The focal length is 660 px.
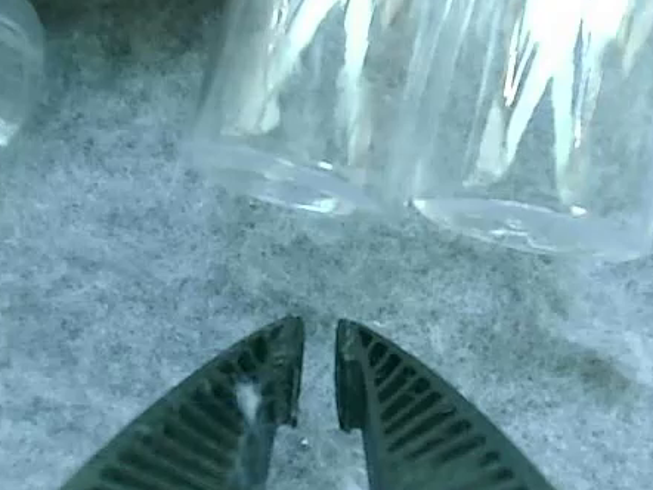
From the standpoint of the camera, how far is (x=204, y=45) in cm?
14.7

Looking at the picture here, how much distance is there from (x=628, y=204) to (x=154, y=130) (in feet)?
0.335

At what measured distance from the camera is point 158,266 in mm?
142

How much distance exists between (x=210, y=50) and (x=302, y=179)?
36 mm

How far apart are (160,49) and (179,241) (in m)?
0.043

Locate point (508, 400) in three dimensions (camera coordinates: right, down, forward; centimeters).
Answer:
(3.7, 3.1, 13.4)

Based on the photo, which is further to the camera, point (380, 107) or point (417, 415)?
point (380, 107)

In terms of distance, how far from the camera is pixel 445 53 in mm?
143

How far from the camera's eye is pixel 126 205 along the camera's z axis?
14.4 cm

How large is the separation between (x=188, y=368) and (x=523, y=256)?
0.240ft

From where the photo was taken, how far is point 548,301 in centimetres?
13.6

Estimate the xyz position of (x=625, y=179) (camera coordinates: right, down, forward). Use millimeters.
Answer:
(63, -14, 137)

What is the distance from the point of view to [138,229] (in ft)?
0.469

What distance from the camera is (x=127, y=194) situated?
144 mm

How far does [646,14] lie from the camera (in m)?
0.141

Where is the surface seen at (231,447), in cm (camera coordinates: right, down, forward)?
(-1.3, 2.8, 9.6)

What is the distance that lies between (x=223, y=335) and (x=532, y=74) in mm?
86

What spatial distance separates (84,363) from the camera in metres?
0.141

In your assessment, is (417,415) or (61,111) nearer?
(417,415)
